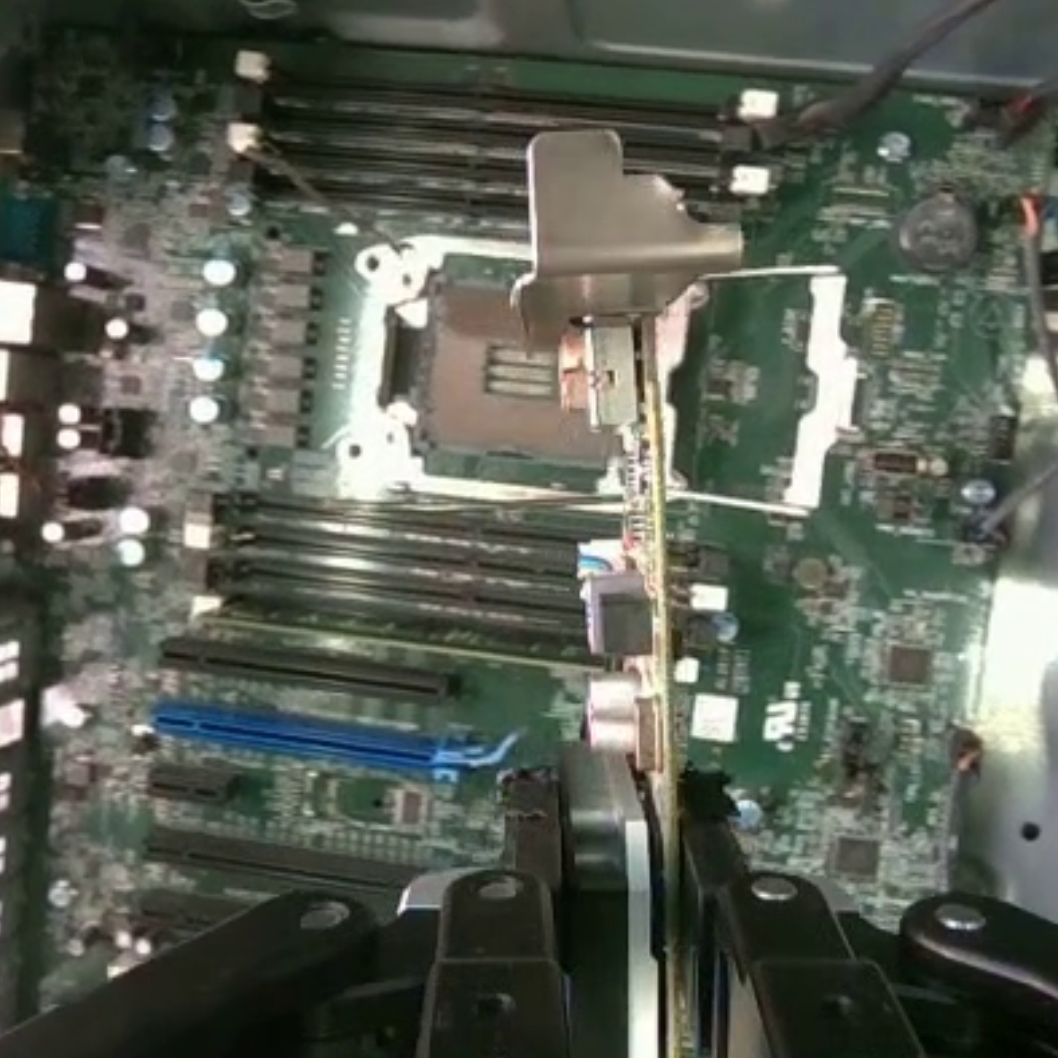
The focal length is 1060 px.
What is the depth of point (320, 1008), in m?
0.10
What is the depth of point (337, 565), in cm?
31.7
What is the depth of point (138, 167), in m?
0.32
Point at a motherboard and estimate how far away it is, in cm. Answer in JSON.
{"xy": [363, 570], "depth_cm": 31.6}
